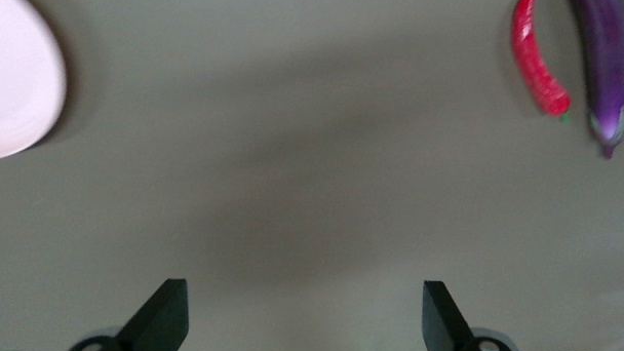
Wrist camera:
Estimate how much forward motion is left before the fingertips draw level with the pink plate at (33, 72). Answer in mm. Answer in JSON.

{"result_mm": 254}

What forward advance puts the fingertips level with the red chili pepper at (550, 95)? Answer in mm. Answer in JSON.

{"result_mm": 298}

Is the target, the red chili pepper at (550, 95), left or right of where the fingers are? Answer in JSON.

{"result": "right"}

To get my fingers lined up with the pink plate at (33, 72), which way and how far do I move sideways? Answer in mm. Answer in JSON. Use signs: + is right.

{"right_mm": -299}

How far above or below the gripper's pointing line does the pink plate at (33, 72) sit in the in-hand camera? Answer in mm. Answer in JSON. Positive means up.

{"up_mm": 109}

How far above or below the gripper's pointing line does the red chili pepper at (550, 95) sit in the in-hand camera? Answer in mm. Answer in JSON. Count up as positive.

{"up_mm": 86}

